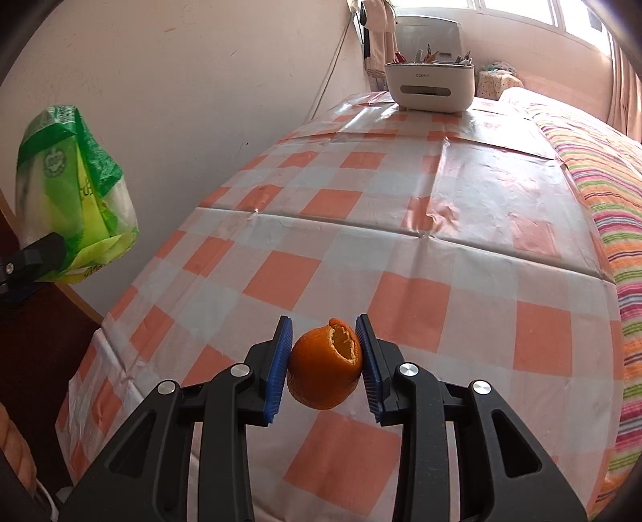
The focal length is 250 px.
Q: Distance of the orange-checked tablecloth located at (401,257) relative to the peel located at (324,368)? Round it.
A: about 14 cm
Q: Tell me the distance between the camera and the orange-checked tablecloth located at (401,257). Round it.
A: about 20 cm
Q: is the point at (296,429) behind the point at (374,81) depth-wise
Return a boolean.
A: false
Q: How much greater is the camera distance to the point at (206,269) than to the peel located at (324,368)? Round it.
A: about 16 cm
